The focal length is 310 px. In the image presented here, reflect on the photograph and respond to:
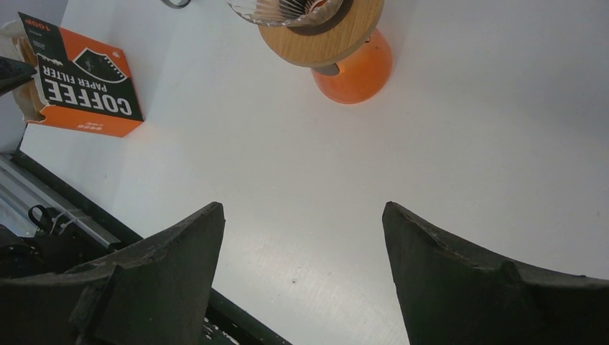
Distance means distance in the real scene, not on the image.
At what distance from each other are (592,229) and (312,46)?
29.5 centimetres

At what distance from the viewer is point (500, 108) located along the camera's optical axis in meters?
0.306

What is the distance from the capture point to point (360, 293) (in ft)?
1.134

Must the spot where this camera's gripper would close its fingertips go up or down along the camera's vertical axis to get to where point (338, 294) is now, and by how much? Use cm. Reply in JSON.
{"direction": "down", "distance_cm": 12.2}

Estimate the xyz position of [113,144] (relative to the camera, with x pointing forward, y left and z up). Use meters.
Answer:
(0.491, 0.309, 0.046)

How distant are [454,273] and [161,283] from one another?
77 mm

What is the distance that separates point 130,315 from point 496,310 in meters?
0.078

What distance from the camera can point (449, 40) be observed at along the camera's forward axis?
325mm

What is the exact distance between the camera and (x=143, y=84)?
18.70 inches

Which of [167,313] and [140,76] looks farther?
[140,76]

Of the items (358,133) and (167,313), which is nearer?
(167,313)

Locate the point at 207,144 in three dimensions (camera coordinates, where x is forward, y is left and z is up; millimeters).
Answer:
(427, 138, 39)

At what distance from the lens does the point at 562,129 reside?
0.287 m

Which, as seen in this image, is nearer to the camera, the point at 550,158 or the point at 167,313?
the point at 167,313

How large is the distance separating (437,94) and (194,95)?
32.1 centimetres

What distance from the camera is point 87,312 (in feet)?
0.181

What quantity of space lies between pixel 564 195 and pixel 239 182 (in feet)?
1.149

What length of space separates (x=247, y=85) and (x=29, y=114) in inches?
10.30

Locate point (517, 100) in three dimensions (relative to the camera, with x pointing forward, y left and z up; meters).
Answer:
(0.301, -0.207, 0.070)

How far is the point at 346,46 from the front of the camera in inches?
8.63

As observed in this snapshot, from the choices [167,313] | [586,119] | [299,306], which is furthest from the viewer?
[299,306]

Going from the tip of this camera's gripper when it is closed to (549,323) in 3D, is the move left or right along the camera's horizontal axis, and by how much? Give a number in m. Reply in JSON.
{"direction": "right", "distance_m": 0.043}

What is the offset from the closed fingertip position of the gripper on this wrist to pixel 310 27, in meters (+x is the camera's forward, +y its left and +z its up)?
(0.078, -0.004, 0.124)

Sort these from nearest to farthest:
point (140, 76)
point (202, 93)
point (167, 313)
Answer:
point (167, 313) → point (202, 93) → point (140, 76)

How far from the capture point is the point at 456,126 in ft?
1.048

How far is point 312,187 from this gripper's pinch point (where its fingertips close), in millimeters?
222

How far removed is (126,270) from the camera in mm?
70
